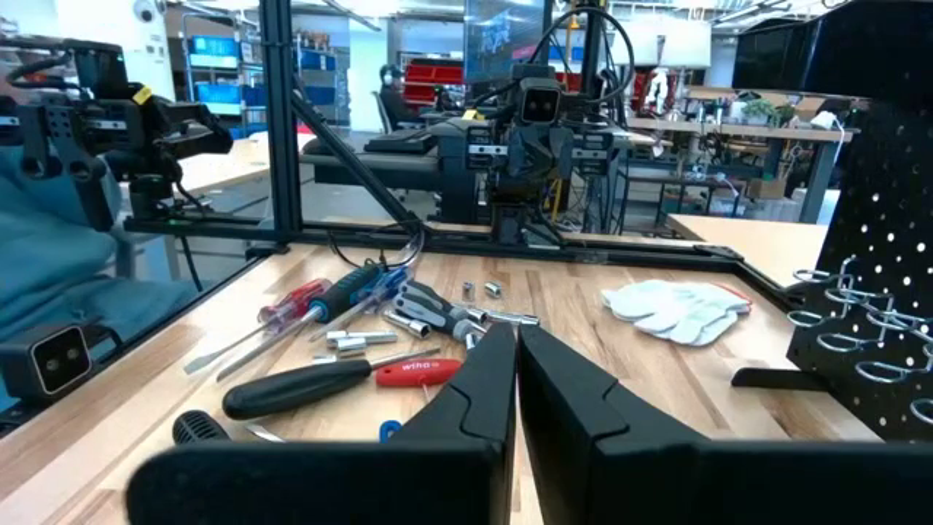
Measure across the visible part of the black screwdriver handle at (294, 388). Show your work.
Actual size ≈ 11.0 cm
Edges: (223, 407), (370, 370)
Apparent size = sqrt((370 - 223)^2 + (407 - 370)^2) = 152 px
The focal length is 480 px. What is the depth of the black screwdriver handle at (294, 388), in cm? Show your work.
Depth = focal length * actual size / apparent size = 480 * 11.0 / 152 = 34.7 cm
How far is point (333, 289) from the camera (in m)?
0.51
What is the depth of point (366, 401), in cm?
36.8
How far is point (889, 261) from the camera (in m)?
0.37
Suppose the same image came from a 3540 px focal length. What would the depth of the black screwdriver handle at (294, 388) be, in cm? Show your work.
Depth = focal length * actual size / apparent size = 3540 * 11.0 / 152 = 256.2 cm
